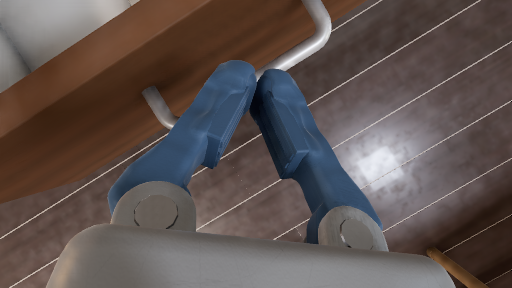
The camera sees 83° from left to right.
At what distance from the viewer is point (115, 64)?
134 mm

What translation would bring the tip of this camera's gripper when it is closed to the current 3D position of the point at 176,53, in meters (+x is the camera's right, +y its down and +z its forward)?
(-0.043, -0.026, 0.041)

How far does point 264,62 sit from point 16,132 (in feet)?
0.776

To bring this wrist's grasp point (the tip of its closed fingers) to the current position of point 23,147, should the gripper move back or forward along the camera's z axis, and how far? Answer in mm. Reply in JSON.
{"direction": "forward", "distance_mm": 41}

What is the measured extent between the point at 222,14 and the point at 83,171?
25.4 centimetres

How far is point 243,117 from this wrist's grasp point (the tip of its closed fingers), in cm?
76.3

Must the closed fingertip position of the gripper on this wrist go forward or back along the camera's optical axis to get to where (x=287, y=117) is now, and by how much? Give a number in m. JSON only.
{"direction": "back", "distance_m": 0.021}

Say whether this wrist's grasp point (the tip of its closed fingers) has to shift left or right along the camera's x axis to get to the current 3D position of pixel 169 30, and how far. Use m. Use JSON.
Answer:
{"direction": "left", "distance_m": 0.039}

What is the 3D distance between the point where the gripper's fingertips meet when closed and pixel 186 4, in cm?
4.9

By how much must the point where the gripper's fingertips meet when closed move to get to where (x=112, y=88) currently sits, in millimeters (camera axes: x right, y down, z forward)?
(-76, -6, 36)

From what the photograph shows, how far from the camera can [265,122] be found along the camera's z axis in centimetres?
10.9

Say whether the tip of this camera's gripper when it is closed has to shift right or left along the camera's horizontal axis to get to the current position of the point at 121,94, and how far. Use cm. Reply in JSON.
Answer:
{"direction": "left", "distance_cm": 7.9}

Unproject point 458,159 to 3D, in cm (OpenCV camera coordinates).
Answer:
(61.1, 4.7, 86.8)

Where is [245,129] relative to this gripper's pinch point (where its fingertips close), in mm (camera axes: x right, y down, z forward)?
(-31, -20, 762)

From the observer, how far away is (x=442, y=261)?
81.7 centimetres

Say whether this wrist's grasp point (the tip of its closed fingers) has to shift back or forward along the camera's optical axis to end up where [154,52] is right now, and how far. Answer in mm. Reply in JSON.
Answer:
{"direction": "forward", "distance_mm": 24}

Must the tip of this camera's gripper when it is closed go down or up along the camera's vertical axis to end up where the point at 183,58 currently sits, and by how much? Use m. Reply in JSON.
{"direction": "up", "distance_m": 0.027}

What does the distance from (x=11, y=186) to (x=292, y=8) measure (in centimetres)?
24.5

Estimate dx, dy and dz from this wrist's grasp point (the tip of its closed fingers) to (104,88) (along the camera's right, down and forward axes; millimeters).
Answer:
(-78, -5, 30)

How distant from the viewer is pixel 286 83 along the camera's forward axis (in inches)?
4.21
